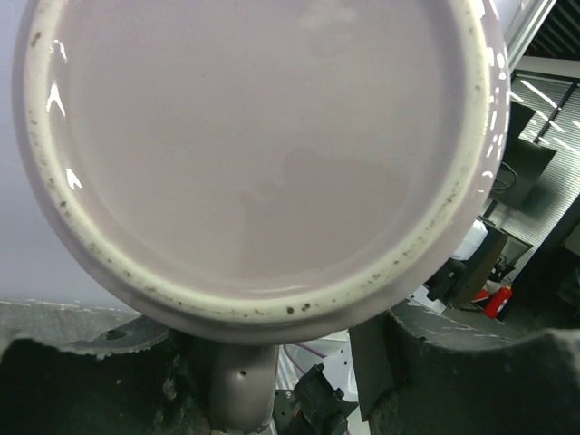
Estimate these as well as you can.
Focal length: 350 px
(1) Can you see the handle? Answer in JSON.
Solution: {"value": true}
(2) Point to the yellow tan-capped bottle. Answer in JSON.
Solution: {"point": null}
